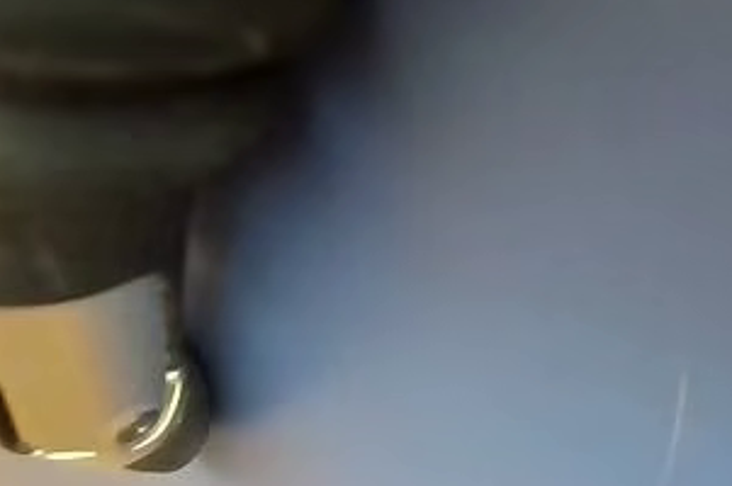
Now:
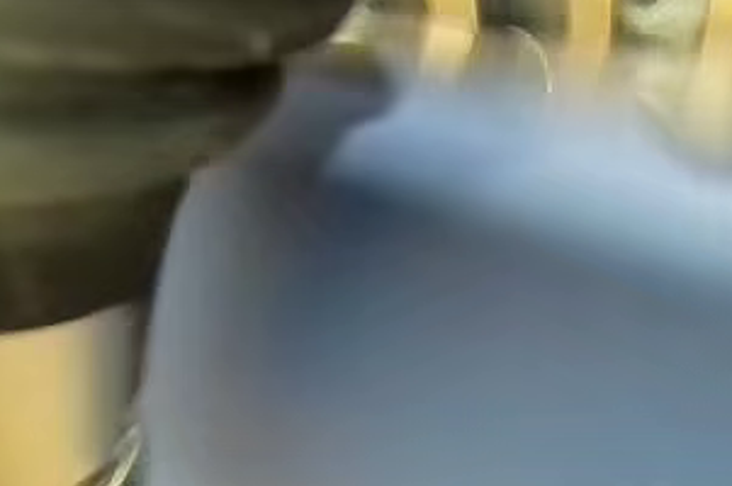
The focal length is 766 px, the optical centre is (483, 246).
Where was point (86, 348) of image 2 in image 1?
on the gripper
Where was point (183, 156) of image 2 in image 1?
on the gripper
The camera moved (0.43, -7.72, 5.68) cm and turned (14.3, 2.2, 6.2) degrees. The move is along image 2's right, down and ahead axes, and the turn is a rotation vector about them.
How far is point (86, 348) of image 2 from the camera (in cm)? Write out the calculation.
Match in image 1: it moves with the camera, so can't triangulate
Depth ≈ 6.4 cm
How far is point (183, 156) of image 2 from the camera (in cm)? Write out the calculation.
Match in image 1: it moves with the camera, so can't triangulate
Depth ≈ 5.5 cm
